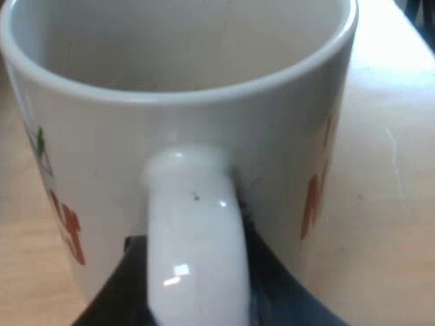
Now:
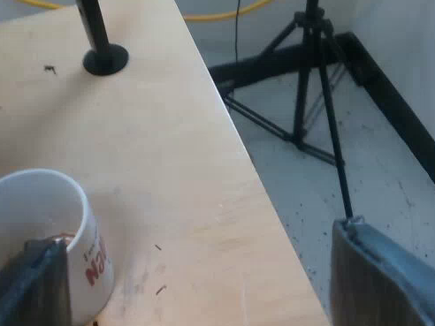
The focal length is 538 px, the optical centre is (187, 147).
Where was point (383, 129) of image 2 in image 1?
out of view
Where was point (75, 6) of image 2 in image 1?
out of view
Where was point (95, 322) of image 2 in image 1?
hidden
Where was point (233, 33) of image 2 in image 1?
hidden
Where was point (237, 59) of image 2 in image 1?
hidden
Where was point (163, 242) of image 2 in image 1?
hidden
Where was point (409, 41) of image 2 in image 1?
out of view
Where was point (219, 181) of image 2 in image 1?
hidden
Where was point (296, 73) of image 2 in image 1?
hidden
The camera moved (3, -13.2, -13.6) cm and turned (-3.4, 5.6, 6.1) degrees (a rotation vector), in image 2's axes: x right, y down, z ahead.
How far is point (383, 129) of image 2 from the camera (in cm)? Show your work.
Same point in image 1: out of view, so can't triangulate
Estimated depth ~ 145.8 cm
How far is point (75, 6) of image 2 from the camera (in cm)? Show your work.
Same point in image 1: out of view, so can't triangulate
Estimated depth ~ 65.3 cm
